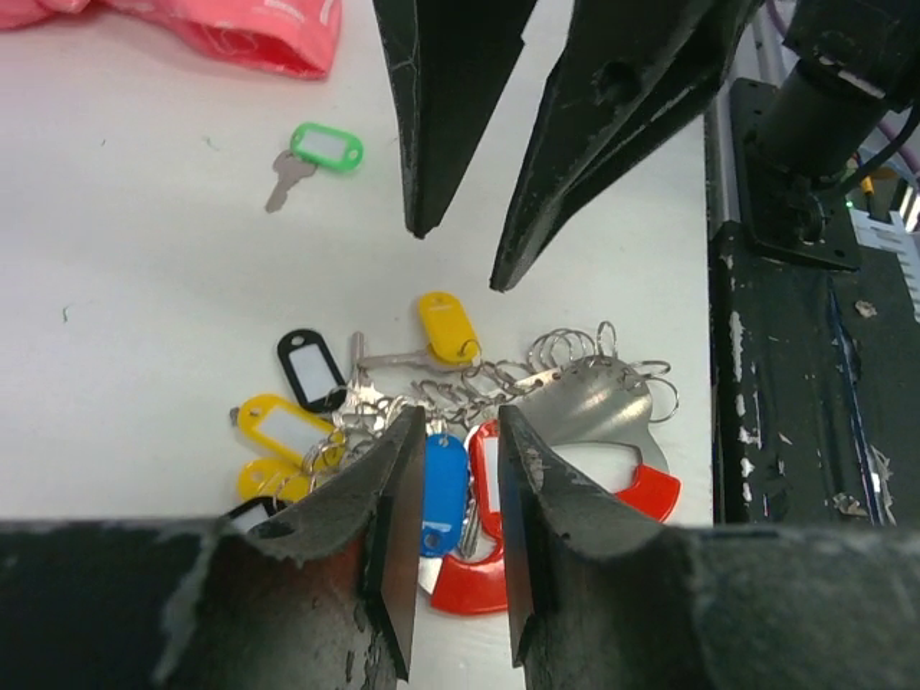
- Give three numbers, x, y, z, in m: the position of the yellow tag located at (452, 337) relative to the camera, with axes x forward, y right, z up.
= (0.267, -0.008, 0.003)
